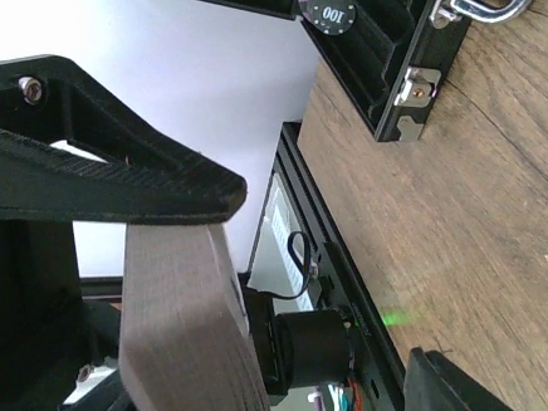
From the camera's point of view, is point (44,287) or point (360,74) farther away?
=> Point (360,74).
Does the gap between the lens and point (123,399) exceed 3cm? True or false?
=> True.
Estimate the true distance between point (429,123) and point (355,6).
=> 13.2cm.
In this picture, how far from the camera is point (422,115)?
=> 32.6cm.
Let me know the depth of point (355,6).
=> 39.7cm.
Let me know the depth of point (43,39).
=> 50.8cm.
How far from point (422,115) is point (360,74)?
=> 7.8cm.
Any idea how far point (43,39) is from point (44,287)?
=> 43.1cm.
